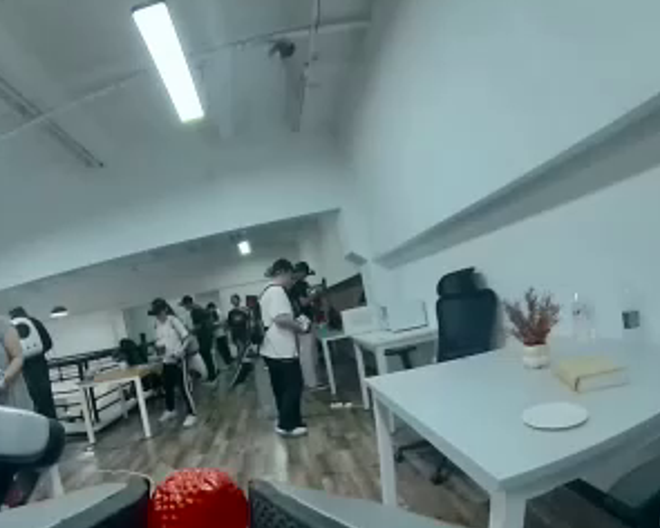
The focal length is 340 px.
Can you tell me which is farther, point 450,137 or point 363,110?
point 363,110

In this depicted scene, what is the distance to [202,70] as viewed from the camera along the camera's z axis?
101.83 inches

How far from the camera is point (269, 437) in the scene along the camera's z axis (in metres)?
2.814

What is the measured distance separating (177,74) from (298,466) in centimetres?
288.9

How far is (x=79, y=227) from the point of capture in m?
3.318

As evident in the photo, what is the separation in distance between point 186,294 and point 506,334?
3.919m

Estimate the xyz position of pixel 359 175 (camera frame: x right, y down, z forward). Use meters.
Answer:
(0.317, -0.907, 3.673)

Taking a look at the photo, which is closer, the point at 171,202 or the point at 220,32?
the point at 220,32

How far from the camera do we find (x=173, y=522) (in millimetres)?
73

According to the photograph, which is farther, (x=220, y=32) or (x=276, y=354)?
(x=276, y=354)

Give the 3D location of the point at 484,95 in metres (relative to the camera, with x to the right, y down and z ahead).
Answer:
(0.776, -0.809, 1.662)

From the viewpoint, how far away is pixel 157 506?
0.074 meters

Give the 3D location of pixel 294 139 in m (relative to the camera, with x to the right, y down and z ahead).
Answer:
(-0.357, -1.436, 3.954)

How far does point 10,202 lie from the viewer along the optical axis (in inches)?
122.59

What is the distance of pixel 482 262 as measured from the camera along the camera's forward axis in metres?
2.229

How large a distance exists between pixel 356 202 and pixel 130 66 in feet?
8.581

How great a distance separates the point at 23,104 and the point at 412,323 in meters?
3.903

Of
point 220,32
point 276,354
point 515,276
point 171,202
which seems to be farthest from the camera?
point 171,202

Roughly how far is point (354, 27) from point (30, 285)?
452.6cm

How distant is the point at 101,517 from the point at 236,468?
2.647m

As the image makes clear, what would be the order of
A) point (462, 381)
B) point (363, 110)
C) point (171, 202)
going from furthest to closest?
point (171, 202) → point (363, 110) → point (462, 381)

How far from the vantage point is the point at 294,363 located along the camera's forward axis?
2.876 metres

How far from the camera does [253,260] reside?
15.655 ft
